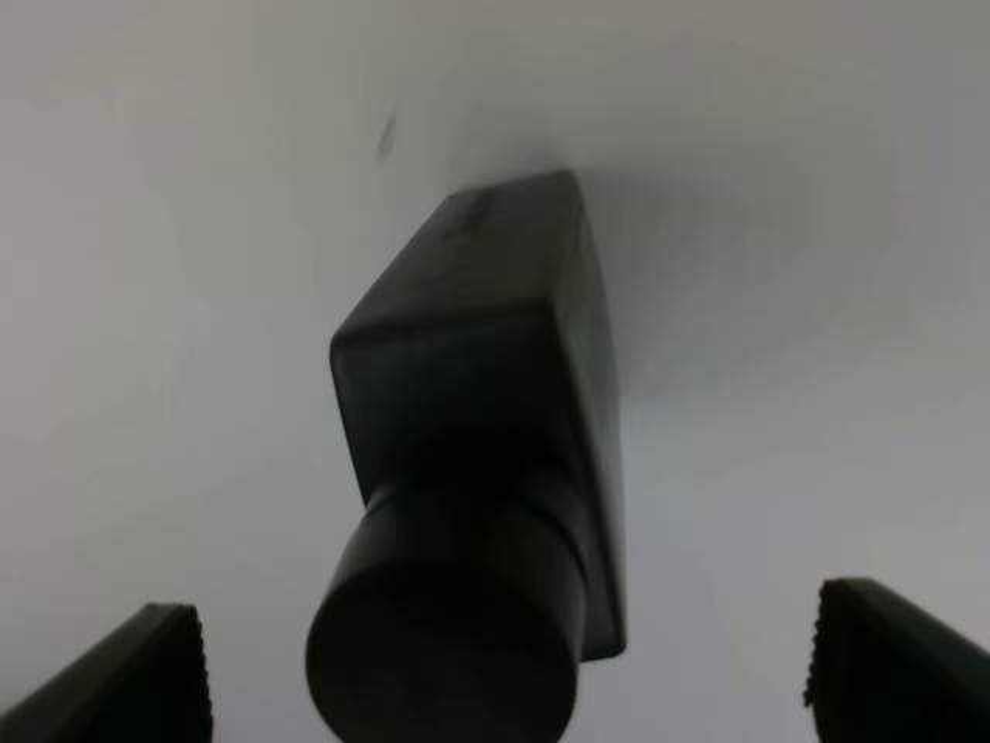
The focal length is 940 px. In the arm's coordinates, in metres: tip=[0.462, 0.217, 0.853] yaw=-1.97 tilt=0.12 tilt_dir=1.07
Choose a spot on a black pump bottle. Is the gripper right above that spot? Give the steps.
Black pump bottle: at (478, 449)
Going straight down, the gripper lands at: (526, 607)
Offset right in the image ≈ -0.008 m
Offset up in the image ≈ 0.017 m
Image right, in the arm's axes = (cos(yaw), sin(yaw)) = (cos(-1.97), sin(-1.97)) = (-0.389, -0.921)
Image up, in the arm's axes = (-sin(yaw), cos(yaw)) = (0.921, -0.389)
Move = offset right × image right + offset up × image up = -0.008 × (-0.389, -0.921) + 0.017 × (0.921, -0.389) = (0.019, 0.001) m
New position = tip + move = (0.462, 0.217) + (0.019, 0.001) = (0.481, 0.218) m
Length of the move = √(0.019² + 0.001²) = 0.019 m
Lined up (within 0.02 m)? 0.019 < 0.02, so yes
